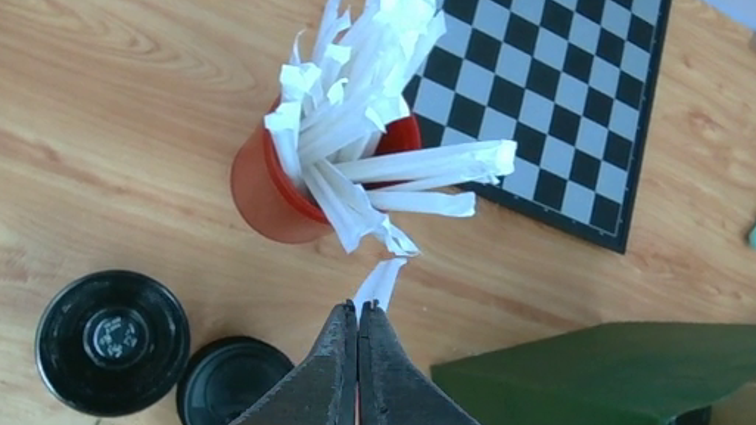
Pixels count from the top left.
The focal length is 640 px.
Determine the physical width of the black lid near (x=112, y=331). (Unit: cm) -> approx. 9cm
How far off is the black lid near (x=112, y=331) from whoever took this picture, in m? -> approx. 0.40m
